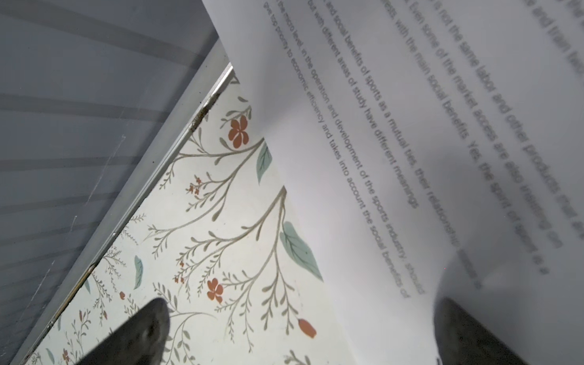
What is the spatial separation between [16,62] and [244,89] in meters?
0.11

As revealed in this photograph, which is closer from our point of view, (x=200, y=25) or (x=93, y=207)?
(x=200, y=25)

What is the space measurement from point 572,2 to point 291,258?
0.13 metres

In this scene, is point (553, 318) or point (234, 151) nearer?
point (553, 318)

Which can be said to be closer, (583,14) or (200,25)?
(583,14)

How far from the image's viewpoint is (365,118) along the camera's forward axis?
0.342ft

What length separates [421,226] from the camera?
0.10 metres

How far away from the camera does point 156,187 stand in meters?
0.20

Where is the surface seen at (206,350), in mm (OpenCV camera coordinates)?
(-54, 100, 181)

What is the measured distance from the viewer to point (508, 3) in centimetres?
7.5

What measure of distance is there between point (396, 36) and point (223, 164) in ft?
0.35

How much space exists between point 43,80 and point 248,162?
11.7 cm

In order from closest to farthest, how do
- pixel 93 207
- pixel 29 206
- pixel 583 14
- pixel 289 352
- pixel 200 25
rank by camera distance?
pixel 583 14 < pixel 289 352 < pixel 200 25 < pixel 29 206 < pixel 93 207

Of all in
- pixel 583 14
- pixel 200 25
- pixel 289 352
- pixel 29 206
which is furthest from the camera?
pixel 29 206

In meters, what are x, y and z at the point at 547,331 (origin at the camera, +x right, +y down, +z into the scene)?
(0.078, 0.042, 0.081)

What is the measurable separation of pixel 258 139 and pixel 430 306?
3.98 inches

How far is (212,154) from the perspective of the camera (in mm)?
159

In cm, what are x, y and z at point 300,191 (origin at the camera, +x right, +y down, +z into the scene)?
(0.4, 0.3, 12.6)

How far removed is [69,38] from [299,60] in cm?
11.7

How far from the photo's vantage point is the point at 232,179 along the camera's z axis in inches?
5.97

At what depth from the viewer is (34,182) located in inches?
8.09

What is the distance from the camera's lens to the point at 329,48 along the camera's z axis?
110mm

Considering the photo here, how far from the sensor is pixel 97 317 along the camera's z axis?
275 mm
